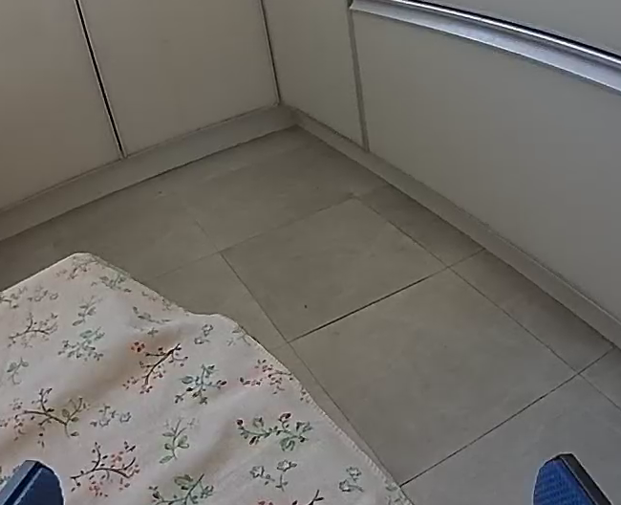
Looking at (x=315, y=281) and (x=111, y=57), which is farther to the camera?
(x=111, y=57)

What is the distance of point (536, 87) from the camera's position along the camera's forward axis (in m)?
0.67

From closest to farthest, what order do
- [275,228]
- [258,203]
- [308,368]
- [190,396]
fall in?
[190,396] < [308,368] < [275,228] < [258,203]

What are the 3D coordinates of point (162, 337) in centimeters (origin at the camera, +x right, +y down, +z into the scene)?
(-13.1, 7.4, 50.7)

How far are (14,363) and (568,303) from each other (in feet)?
2.43

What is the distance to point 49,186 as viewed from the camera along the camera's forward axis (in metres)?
1.26

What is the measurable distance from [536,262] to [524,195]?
0.331ft

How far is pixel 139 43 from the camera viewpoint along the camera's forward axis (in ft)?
3.94

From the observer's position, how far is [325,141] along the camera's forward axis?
4.559ft

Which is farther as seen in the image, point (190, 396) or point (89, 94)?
point (89, 94)

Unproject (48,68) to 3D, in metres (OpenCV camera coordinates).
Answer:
(-0.554, -0.403, 1.129)

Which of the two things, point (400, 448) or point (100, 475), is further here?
point (400, 448)

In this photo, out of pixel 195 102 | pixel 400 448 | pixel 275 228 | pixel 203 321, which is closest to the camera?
pixel 203 321

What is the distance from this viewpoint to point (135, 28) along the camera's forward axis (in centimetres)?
118.2

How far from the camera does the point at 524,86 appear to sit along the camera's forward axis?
2.260 ft

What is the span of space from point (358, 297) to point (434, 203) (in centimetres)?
25.4

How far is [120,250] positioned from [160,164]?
30.1 cm

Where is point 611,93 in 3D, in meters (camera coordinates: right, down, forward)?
(0.324, -0.178, 0.563)

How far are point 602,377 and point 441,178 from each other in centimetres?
41.0

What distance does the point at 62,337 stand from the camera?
1.699 ft

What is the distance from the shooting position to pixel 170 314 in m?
0.56

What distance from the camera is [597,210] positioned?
25.74 inches

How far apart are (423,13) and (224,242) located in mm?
566
